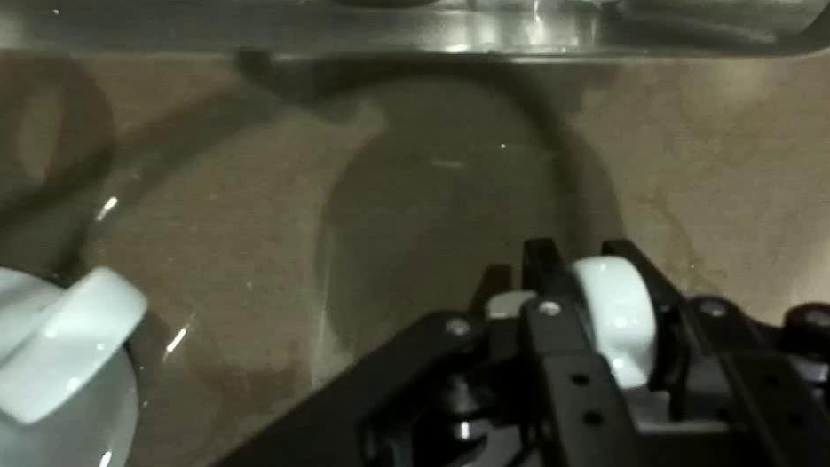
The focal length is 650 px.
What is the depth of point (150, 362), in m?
0.191
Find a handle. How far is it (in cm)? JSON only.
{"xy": [94, 315], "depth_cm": 12.8}
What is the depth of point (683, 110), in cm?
19.0
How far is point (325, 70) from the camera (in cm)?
17.1
